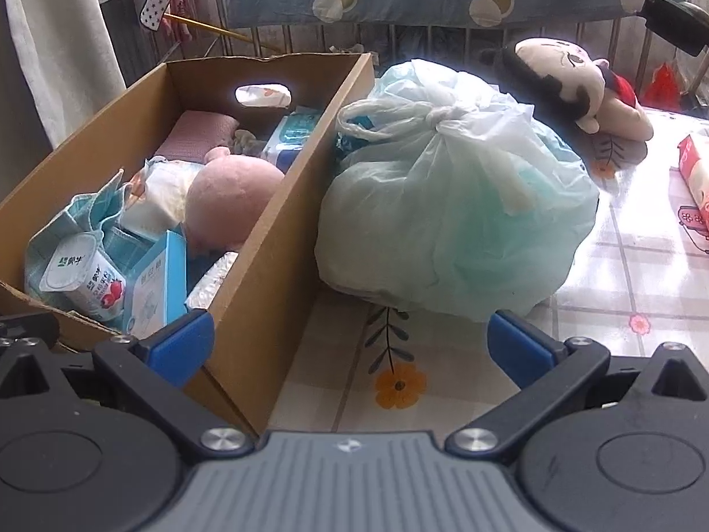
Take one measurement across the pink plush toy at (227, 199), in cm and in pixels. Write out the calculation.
Actual size ≈ 9.2 cm
Opposite edges: (201, 251), (249, 157)
Apparent size = √((249 − 201)² + (251 − 157)²) = 106 px
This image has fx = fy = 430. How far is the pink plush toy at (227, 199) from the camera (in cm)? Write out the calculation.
Depth = focal length × actual size / apparent size = 430 × 9.2 / 106 = 37.3 cm
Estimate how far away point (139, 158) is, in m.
0.550
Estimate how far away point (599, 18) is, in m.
1.221
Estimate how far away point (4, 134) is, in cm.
72.8
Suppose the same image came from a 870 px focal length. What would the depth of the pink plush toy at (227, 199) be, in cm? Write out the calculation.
Depth = focal length × actual size / apparent size = 870 × 9.2 / 106 = 75.5 cm
